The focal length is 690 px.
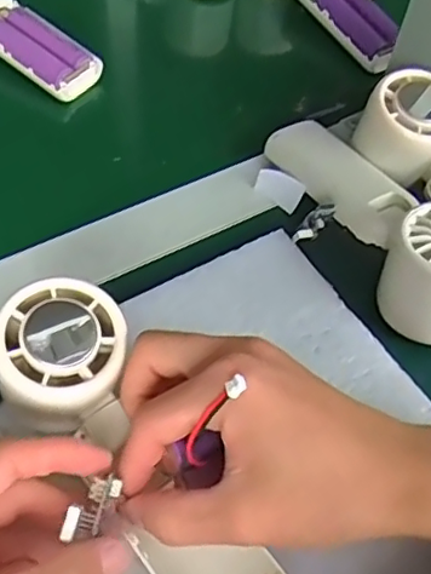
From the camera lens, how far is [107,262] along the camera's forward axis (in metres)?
0.38

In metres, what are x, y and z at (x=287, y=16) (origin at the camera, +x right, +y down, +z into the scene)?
(0.057, -0.214, 0.550)

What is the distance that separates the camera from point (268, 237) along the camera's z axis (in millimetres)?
388

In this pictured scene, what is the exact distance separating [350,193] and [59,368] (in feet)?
0.64

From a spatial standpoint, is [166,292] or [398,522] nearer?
[398,522]

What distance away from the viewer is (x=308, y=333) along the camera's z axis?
360mm

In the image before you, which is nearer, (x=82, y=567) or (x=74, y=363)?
(x=82, y=567)

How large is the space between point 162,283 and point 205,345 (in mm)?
99

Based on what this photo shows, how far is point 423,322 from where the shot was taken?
35.5cm

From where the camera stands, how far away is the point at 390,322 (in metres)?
0.37

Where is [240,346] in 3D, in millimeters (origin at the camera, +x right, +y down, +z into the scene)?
(10, 23, 271)

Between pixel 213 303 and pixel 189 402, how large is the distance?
0.353 feet

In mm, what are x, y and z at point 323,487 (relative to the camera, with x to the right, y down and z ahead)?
(38, 71, 244)

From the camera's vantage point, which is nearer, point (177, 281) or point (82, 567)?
point (82, 567)

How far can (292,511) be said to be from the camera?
0.804ft

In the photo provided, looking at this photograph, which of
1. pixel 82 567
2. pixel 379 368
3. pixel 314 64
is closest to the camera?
pixel 82 567

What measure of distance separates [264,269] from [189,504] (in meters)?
0.16

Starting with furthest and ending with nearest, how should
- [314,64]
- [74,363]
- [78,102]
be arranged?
[314,64]
[78,102]
[74,363]

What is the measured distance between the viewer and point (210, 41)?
0.60 meters

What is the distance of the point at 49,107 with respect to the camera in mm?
468

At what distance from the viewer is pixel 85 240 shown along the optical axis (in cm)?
38.9

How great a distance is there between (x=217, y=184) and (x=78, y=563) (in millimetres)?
241

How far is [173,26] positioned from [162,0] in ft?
0.07
